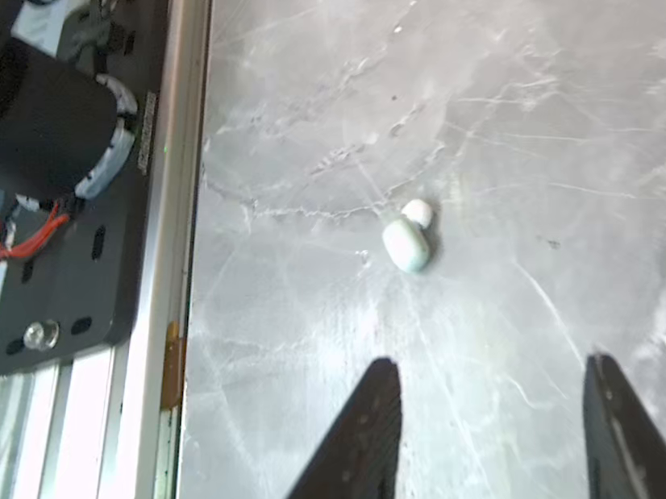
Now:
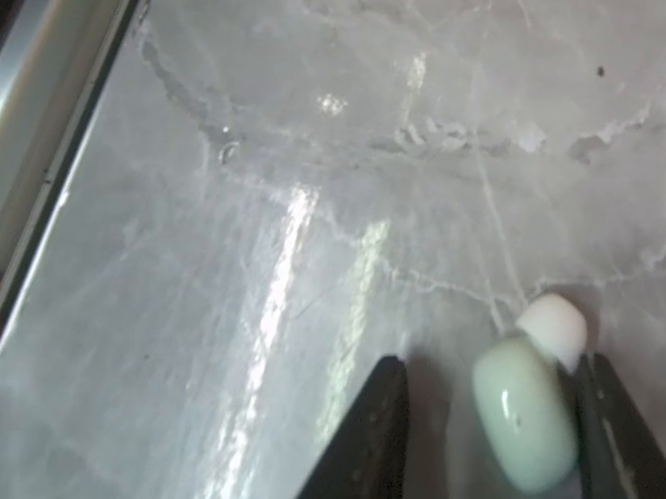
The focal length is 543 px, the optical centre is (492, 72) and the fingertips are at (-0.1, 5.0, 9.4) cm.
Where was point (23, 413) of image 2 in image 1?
[206, 339]
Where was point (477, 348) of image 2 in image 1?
[379, 228]
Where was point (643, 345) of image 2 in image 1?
[435, 192]
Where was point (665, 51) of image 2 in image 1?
[418, 76]
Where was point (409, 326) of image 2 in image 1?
[345, 231]
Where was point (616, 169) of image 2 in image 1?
[409, 132]
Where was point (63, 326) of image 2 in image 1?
[211, 301]
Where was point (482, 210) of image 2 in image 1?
[360, 175]
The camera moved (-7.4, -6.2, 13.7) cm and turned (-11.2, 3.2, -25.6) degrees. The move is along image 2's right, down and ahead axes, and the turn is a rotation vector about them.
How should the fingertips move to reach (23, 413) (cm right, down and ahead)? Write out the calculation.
Match in image 1: (206, 339)
Lens distortion: small
Corrected for the turn = (206, 339) rotated by (11.2, -3.2, 25.6) degrees = (118, 78)
Shift in y = 78 - 413 = -335 px
Pixels from centre = 78 - 72 = 6 px
Depth = (focal length * move down - pixels from centre * move ahead) / shift = (543 * (-6.2) - 6 * 13.7) / (-335) = (-3366.6 - 82.2) / (-335) = -3448.8 / (-335) = 10.3 cm
Right of the camera ≈ -8.9 cm
Down from the camera ≈ 6.1 cm
From the fingertips = (right, down, depth) - fingertips = (-8.9, 6.1, 10.3) - (-0.1, 5.0, 9.4) = (-8.8, 1.1, 0.9) cm
Between the fingers? no
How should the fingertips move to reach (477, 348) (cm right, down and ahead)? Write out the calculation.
Match in image 1: (379, 228)
Lens distortion: small
Corrected for the turn = (379, 228) rotated by (11.2, -3.2, 25.6) degrees = (318, 54)
Shift in y = 54 - 348 = -294 px
Pixels from centre = 54 - 72 = -18 px
Depth = (focal length * move down - pixels from centre * move ahead) / shift = (543 * (-6.2) - (-18) * 13.7) / (-294) = (-3366.6 - (-246.6)) / (-294) = -3120 / (-294) = 10.6 cm
Right of the camera ≈ -0.3 cm
Down from the camera ≈ 5.1 cm
From the fingertips = (right, down, depth) - fingertips = (-0.3, 5.1, 10.6) - (-0.1, 5.0, 9.4) = (-0.2, 0.1, 1.2) cm
Between the fingers? maybe
